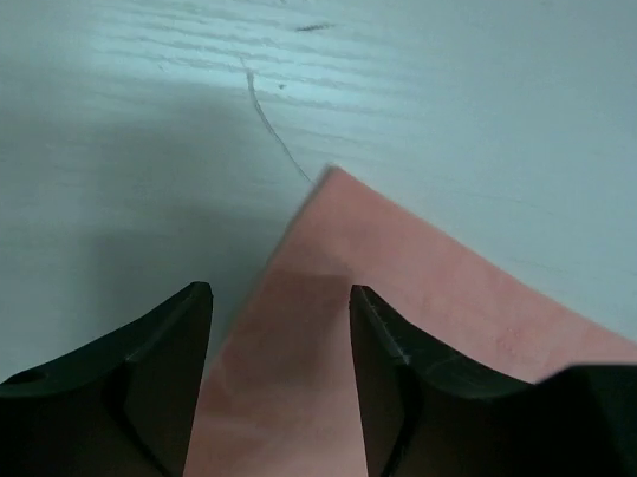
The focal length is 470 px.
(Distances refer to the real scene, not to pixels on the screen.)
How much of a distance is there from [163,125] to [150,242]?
1.52 inches

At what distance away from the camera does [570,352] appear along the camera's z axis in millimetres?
197

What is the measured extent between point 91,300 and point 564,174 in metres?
0.18

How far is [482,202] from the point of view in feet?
0.57

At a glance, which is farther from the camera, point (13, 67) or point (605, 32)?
point (605, 32)

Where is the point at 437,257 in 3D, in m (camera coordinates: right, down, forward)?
(0.044, 0.007, 0.175)

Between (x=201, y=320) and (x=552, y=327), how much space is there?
0.14m

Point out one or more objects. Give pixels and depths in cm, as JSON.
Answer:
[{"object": "cloth", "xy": [280, 426], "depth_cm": 17.9}]

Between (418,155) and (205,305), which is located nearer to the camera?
(205,305)

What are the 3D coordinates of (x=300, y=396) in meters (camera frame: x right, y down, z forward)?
(-0.007, 0.061, 0.178)

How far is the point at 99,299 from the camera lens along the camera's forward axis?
0.15m

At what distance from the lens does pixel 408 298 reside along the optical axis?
0.582 ft

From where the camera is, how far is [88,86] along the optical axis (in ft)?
0.44

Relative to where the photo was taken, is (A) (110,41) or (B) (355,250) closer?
(A) (110,41)

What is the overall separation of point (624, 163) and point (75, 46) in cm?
19.7

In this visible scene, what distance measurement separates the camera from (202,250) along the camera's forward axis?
15.7 cm

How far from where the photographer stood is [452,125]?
163 millimetres

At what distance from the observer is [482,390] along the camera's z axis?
0.223ft
